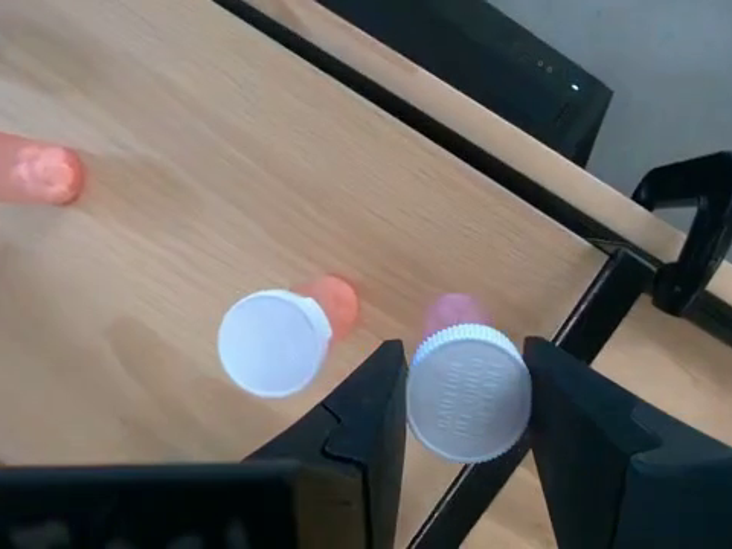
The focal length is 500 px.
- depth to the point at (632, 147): 1074 mm
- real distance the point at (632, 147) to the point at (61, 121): 1160 mm
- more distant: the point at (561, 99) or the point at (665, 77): The point at (665, 77)
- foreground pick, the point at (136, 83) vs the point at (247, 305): The point at (247, 305)
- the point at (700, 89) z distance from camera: 1039 mm
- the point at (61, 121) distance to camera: 202 mm
